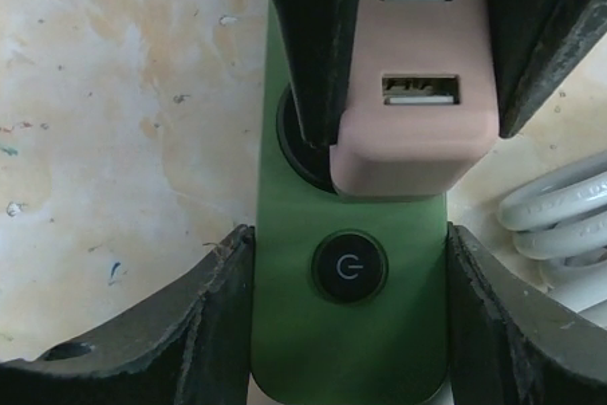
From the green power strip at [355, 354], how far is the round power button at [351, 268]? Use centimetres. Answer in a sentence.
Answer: Going straight from the green power strip at [355, 354] to the round power button at [351, 268] covers 1.9 centimeters.
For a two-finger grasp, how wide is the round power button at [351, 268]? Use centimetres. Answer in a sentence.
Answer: The round power button at [351, 268] is approximately 1.6 centimeters in width.
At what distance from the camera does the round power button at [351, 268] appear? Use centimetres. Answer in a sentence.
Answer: The camera sees the round power button at [351, 268] at a depth of 13.0 centimeters.
